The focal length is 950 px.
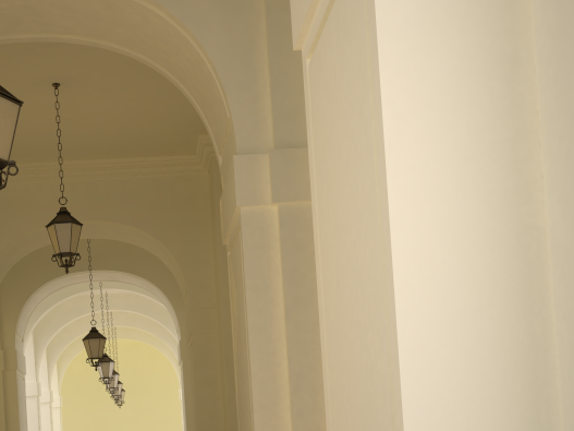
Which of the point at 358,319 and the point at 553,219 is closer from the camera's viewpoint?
the point at 553,219

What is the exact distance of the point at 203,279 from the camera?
16.4 metres

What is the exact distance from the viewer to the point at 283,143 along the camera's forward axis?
8.09 m

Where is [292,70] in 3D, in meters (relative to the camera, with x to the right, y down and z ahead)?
(0.03, -1.15, 8.25)

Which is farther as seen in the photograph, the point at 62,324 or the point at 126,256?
the point at 62,324

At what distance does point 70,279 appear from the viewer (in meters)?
21.2

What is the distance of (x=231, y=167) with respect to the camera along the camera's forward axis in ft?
27.1

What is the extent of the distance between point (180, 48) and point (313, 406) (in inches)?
133

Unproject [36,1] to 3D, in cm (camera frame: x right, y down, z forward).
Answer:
(-221, -185, 879)

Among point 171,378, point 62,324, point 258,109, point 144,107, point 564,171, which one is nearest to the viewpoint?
point 564,171

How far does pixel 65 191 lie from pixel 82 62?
429cm

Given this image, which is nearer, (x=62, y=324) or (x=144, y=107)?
(x=144, y=107)

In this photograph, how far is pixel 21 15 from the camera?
9.03m

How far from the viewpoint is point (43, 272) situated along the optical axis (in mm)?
20522

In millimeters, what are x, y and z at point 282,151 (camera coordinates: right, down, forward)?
(-44, -502, 8039)

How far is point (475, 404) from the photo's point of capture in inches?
130

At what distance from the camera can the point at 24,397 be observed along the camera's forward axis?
68.5 ft

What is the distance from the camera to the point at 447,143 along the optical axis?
11.5ft

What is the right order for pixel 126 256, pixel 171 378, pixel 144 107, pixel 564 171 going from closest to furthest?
pixel 564 171 < pixel 144 107 < pixel 126 256 < pixel 171 378

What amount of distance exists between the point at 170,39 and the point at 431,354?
6028 mm

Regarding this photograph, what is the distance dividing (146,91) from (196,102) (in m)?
4.48

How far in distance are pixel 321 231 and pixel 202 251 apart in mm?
12049

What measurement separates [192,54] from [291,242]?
76.9 inches
